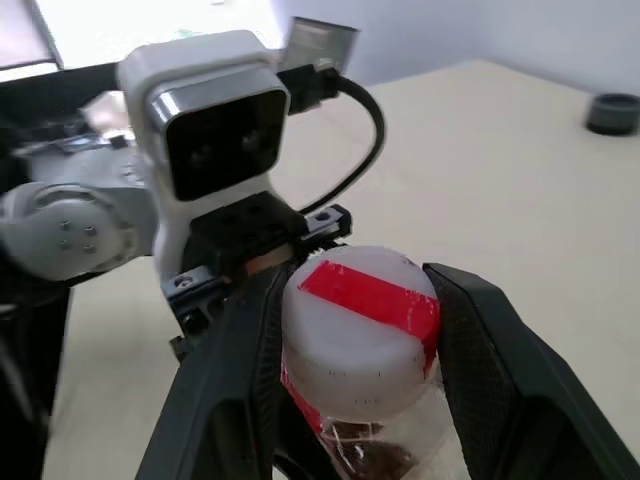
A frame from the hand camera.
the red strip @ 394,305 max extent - 0.029 meters.
